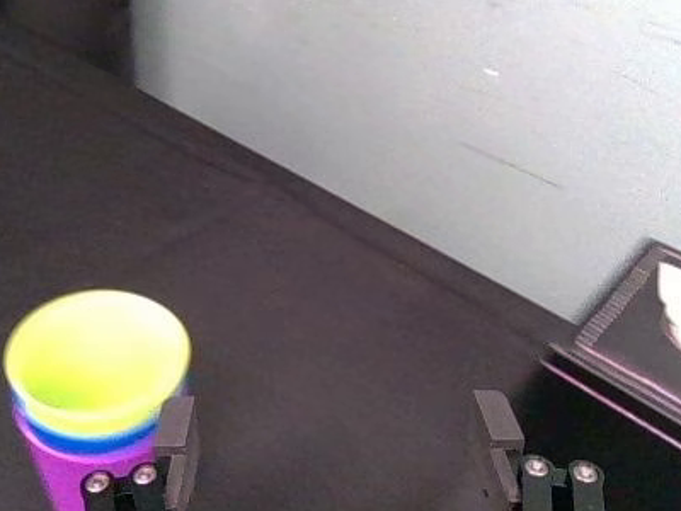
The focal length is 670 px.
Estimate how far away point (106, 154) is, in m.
0.566
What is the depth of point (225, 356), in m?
0.390
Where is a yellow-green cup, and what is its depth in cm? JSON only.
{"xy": [97, 358], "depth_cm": 27.4}
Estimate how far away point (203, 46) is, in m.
1.004
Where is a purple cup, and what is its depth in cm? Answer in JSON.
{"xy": [63, 472], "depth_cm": 24.1}
